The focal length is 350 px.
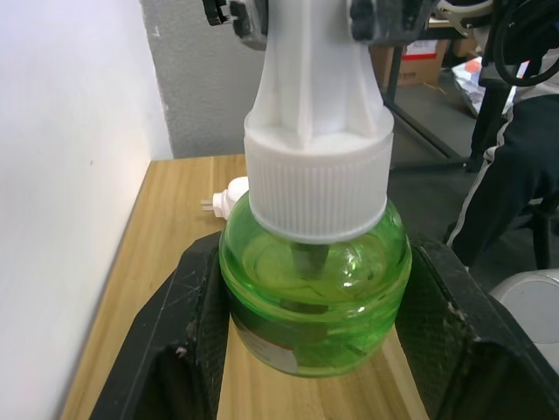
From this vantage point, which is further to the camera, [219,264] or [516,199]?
[516,199]

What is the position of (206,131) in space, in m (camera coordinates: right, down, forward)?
(-0.136, -0.145, 0.639)

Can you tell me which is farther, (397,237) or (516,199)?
(516,199)

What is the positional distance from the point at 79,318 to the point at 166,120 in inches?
16.86

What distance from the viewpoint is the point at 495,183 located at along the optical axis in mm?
886

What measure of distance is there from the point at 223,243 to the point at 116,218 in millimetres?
352

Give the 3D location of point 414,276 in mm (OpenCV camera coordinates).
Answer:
(29, 14, 73)

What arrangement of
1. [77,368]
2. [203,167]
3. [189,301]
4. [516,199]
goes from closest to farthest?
[189,301] < [77,368] < [203,167] < [516,199]

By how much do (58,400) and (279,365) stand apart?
0.809ft

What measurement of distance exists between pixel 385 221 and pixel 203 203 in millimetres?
335

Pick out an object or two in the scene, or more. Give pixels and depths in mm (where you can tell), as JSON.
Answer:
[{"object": "green liquid bottle", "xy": [314, 290]}, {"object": "mosquito repellent heater", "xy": [229, 194], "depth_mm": 363}]

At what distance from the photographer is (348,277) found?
0.063 meters

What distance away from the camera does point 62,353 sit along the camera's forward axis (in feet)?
0.825

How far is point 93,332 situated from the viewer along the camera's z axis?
27.5 cm

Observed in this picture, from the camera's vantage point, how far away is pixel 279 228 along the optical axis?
0.062 metres

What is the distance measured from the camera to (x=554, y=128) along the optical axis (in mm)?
866

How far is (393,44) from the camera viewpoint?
2.00 inches

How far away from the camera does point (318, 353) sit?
7.1cm
